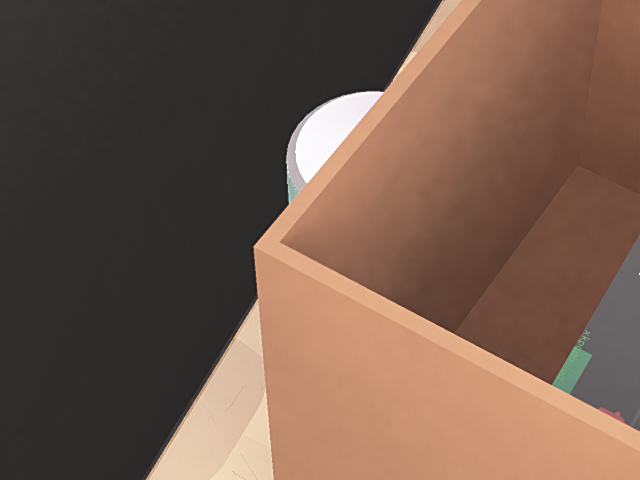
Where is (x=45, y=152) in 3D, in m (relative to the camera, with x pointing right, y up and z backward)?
(-0.213, 0.068, -1.379)

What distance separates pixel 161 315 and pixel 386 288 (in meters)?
1.049

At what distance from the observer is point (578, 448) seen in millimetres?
558

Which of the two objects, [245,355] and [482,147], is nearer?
[482,147]

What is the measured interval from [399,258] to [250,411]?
0.138m

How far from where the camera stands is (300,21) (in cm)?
181.0

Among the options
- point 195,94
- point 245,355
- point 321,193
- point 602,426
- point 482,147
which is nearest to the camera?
point 602,426

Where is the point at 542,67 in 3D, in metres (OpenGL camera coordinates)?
(0.095, 0.073, -0.756)

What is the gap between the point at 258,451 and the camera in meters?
0.793

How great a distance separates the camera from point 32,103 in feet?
4.362

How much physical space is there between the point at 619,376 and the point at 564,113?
0.717ft

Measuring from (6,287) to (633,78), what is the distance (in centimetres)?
71.2

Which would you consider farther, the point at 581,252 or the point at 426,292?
the point at 581,252

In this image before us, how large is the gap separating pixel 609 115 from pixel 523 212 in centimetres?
6.3

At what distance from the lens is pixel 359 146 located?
0.612 m

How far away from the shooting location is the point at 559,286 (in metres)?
0.839

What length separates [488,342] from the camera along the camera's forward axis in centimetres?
82.1

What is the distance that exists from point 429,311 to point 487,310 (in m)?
0.065

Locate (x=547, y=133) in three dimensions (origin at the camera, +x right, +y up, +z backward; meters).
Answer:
(0.104, 0.049, -0.809)

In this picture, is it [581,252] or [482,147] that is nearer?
[482,147]

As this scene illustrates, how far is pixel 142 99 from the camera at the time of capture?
1.514 m

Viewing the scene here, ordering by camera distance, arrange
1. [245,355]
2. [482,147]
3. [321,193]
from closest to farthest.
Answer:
1. [321,193]
2. [482,147]
3. [245,355]

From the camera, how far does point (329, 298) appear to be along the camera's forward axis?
0.582 meters
